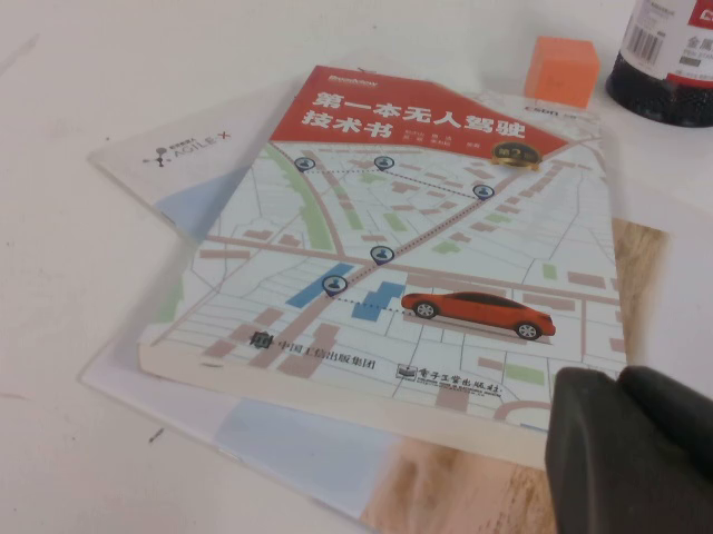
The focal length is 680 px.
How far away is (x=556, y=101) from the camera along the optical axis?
43.6 centimetres

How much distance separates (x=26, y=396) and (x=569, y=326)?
21.7cm

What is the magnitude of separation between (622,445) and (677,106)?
39.5 centimetres

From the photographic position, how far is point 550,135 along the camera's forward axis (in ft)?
1.295

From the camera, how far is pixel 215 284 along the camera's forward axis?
292 mm

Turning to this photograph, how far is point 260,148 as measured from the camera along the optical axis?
1.304 ft

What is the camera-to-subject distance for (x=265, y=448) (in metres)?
0.245

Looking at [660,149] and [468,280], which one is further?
[660,149]

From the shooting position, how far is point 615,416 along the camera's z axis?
0.317 ft

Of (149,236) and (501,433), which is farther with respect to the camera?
(149,236)

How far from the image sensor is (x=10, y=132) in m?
0.411

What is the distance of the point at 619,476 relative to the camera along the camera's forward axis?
0.082 m

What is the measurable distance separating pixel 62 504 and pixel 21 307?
0.107 m

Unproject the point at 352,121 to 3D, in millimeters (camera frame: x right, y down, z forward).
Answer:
(-4, -91, 403)

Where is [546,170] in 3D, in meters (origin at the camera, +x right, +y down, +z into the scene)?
(0.100, -0.055, 0.364)

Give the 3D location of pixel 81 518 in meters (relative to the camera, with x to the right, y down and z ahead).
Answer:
(-0.094, 0.083, 0.231)

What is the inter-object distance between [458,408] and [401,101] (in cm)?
24.3

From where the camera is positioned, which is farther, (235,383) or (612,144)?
(612,144)

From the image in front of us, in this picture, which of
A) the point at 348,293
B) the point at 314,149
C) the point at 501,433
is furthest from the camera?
the point at 314,149

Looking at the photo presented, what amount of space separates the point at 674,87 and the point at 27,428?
398mm

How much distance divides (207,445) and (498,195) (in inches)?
7.53

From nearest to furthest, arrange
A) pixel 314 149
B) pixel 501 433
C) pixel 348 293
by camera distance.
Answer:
pixel 501 433 → pixel 348 293 → pixel 314 149

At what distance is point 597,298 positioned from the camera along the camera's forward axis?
0.937ft
